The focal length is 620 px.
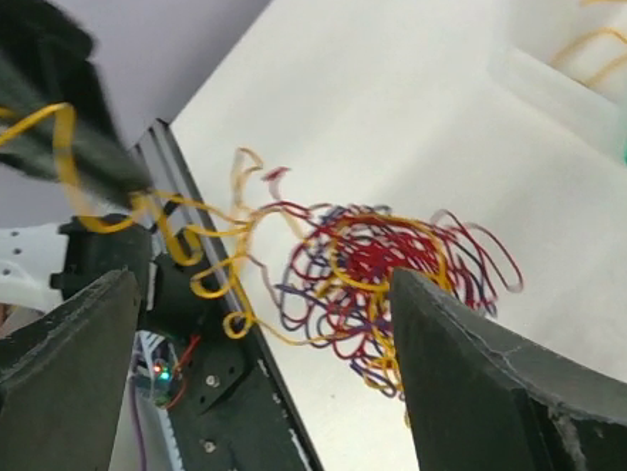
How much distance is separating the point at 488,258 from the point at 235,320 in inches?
9.18

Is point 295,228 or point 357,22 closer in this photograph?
point 295,228

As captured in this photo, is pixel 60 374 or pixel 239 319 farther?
pixel 239 319

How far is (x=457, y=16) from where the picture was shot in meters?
0.51

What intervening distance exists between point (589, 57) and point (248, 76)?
37.6cm

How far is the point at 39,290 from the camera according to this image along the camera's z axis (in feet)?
1.51

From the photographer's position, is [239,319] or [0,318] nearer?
[239,319]

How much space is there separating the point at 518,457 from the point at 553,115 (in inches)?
15.16

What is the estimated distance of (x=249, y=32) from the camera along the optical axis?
0.71 m

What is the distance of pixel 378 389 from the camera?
17.10 inches

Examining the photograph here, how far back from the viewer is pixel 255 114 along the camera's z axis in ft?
2.12

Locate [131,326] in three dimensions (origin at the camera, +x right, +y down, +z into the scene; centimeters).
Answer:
(-4.3, 2.2, 14.4)

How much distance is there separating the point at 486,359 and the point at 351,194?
0.43 m

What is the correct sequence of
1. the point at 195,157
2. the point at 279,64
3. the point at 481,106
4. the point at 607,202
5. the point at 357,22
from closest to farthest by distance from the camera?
the point at 607,202, the point at 481,106, the point at 357,22, the point at 279,64, the point at 195,157

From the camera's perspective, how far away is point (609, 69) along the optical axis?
40.5cm

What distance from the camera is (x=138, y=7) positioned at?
68.9 cm

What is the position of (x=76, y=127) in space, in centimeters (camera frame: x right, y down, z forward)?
(-7.1, -3.2, 17.8)

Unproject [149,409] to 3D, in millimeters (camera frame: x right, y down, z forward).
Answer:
(-157, 166, 583)

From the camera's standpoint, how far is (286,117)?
0.61 m

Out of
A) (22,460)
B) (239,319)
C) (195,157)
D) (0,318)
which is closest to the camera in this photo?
(22,460)

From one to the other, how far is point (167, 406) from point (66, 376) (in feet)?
1.60

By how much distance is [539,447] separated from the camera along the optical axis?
7.2 cm
